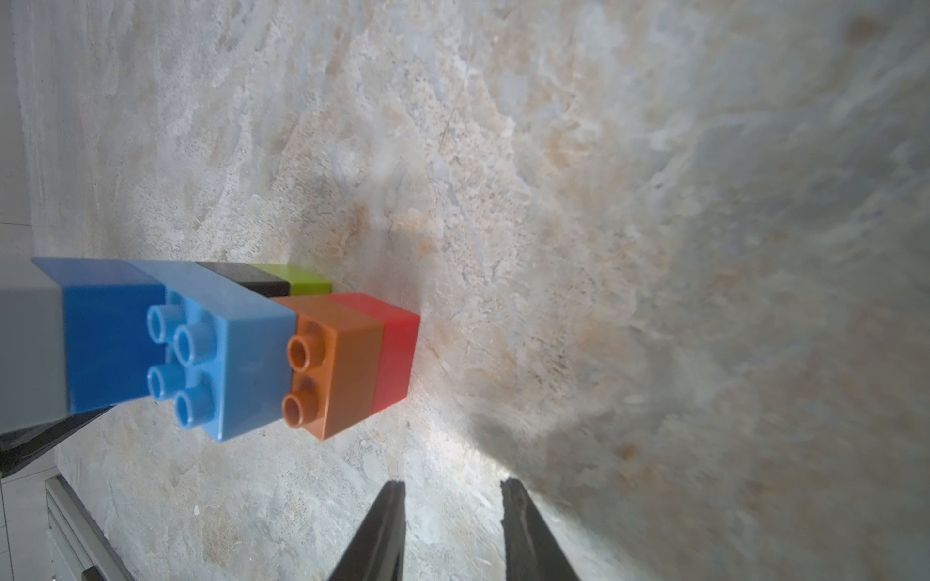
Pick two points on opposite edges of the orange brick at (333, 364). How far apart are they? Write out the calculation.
Real size ≈ 2.5 cm
Edge pixels: (292, 368), (378, 361)
Size in the image = √((378 - 292)² + (368 - 361)²) = 86 px
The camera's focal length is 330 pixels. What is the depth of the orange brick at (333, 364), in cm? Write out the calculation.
Depth = focal length × real size / size in the image = 330 × 2.5 / 86 = 9.6 cm
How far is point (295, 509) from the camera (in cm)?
17.1
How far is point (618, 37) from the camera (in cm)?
8.3
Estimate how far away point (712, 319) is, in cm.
7.8
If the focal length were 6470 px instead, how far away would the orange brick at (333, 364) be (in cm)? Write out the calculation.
Depth = focal length × real size / size in the image = 6470 × 2.5 / 86 = 188.1 cm
